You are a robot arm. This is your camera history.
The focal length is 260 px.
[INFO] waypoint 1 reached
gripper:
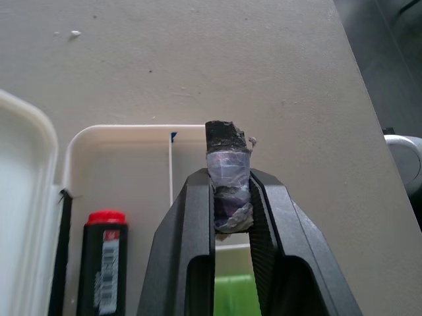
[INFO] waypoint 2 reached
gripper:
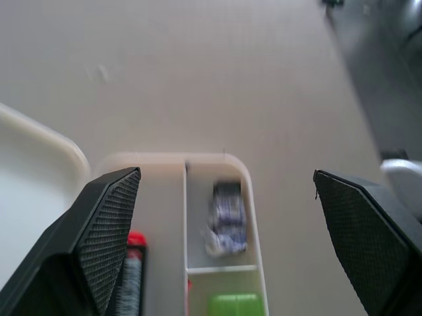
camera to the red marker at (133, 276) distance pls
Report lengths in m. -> 0.141 meters
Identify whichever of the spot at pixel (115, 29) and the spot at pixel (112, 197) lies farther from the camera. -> The spot at pixel (115, 29)
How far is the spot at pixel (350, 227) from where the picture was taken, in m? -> 0.078 meters
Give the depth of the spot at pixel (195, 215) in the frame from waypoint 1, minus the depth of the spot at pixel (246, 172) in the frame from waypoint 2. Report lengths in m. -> -0.113 meters
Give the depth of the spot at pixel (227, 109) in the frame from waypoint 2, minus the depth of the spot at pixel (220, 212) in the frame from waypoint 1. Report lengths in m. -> 0.124 meters
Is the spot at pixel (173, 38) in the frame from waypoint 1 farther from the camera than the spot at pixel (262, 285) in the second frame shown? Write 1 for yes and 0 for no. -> 1
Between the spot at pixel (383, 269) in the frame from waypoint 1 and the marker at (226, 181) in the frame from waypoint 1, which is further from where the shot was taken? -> The spot at pixel (383, 269) in the frame from waypoint 1
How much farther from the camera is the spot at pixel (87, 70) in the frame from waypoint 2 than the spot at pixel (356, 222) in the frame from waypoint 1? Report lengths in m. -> 0.052 meters
